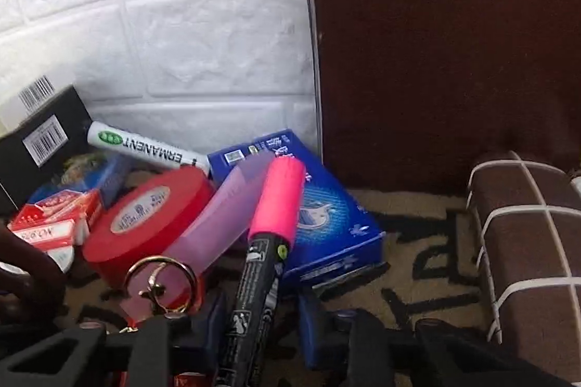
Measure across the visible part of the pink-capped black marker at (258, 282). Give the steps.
Physical size ≈ 1.2 cm
Opposite edges: (241, 278), (278, 287)
Size in the image = √((278 − 241)² + (287 − 278)²) = 38 px
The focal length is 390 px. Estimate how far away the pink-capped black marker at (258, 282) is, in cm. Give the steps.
Depth = focal length × physical size / size in the image = 390 × 1.2 / 38 = 12.3 cm
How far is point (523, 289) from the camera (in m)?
0.109
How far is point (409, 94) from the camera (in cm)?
18.1
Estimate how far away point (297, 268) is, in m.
0.149
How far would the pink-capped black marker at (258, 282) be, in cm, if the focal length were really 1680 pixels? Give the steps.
Depth = focal length × physical size / size in the image = 1680 × 1.2 / 38 = 53.1 cm
